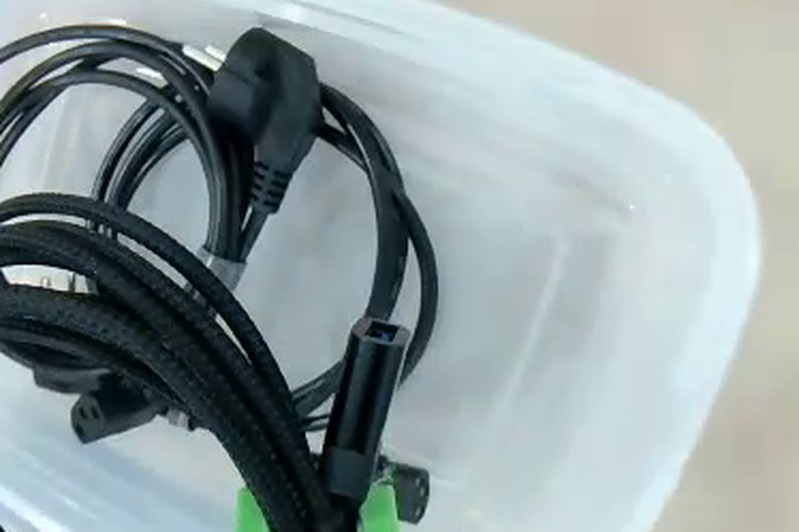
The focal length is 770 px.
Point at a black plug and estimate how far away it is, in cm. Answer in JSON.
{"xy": [263, 95], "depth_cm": 26.0}
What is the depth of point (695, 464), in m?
0.288
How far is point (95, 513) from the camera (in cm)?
28.4
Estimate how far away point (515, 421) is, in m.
0.301
